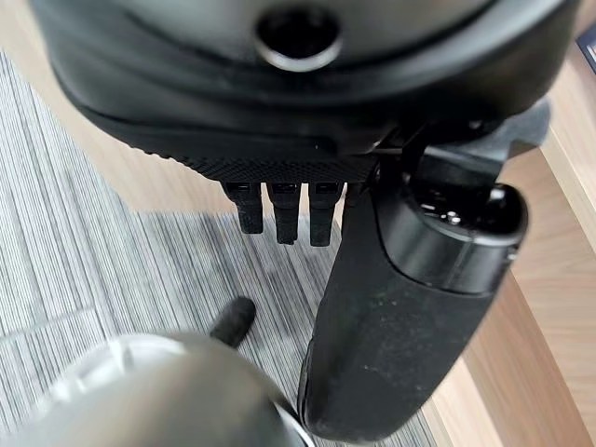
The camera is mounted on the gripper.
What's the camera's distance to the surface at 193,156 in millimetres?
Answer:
~64 mm
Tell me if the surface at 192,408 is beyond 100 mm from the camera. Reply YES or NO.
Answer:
YES
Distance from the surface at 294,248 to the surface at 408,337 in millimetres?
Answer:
~600 mm
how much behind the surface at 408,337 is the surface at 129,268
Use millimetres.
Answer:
~512 mm
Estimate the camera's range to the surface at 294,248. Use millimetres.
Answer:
~660 mm
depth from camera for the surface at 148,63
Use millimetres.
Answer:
~43 mm
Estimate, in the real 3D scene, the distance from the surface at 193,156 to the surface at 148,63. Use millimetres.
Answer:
~23 mm
